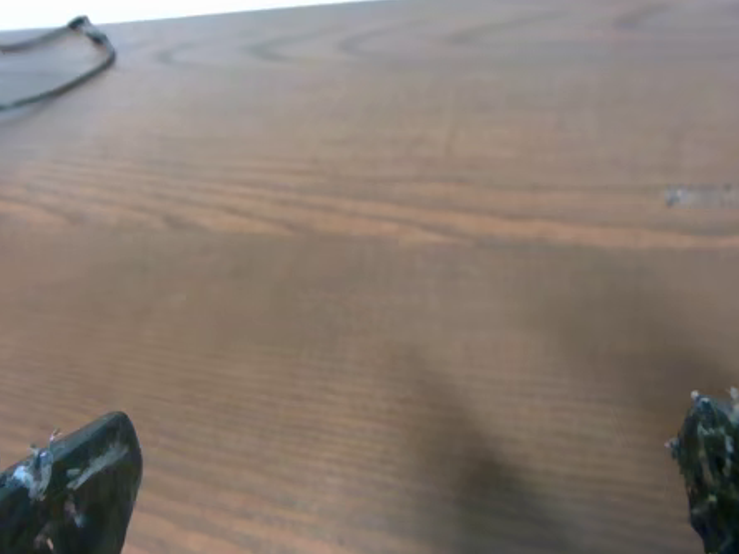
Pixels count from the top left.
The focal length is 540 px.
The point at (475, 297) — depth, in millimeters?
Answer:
267 millimeters
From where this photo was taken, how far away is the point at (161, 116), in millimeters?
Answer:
466 millimeters
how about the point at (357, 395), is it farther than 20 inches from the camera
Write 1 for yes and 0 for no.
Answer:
0
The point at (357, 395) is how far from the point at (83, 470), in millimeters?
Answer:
169 millimeters
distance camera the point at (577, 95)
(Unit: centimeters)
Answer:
36.8 centimeters
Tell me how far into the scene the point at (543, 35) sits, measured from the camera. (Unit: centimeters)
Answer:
43.3 centimeters
